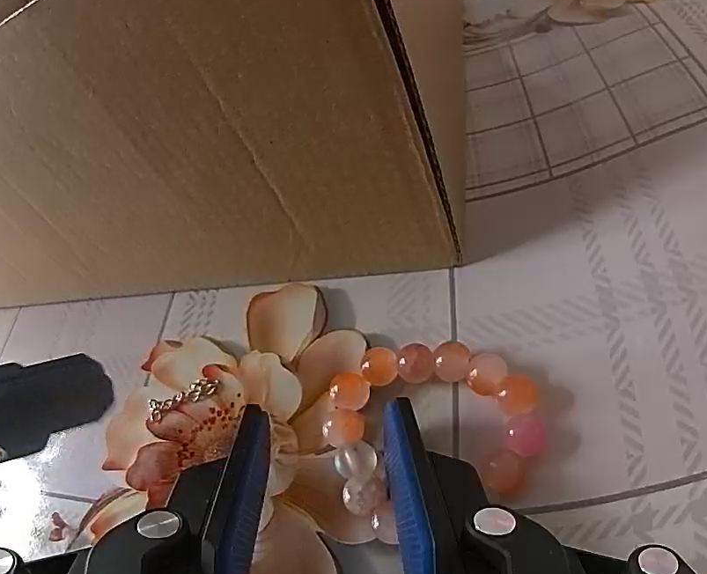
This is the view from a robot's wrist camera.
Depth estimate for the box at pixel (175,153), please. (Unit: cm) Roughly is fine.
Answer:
12
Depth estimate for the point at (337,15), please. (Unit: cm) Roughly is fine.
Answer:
9
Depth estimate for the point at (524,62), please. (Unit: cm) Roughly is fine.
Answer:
19
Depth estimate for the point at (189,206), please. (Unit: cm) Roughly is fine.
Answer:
14
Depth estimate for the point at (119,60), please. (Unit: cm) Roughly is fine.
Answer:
10
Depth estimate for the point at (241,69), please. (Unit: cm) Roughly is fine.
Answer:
10
